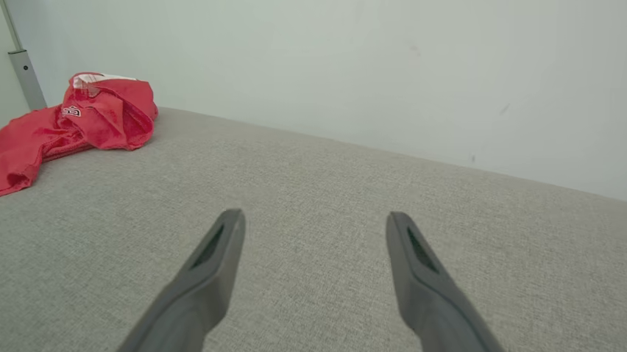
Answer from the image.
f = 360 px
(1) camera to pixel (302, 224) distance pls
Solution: Maybe 27.7 cm.
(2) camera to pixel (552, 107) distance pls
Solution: Maybe 51.5 cm.
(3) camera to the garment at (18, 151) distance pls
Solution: Maybe 36.4 cm.
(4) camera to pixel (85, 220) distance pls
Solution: Maybe 29.5 cm.
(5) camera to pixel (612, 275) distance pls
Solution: Maybe 22.6 cm.
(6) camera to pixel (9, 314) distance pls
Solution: Maybe 22.4 cm.
